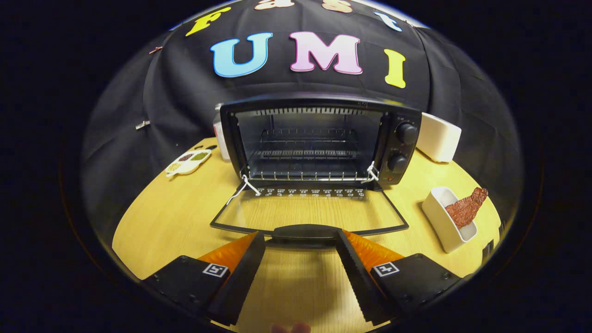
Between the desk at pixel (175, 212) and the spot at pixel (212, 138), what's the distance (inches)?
About 19.7 inches, straight-line.

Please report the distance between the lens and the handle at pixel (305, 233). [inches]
Depth: 6.0 inches.

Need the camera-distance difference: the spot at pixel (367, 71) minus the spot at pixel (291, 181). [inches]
Roughly 10.2 inches farther from the camera.

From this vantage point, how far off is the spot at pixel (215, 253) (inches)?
Maybe 3.5 inches.

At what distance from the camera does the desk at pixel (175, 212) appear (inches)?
Roughly 8.9 inches from the viewpoint.

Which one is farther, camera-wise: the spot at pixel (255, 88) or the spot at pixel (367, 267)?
It's the spot at pixel (255, 88).

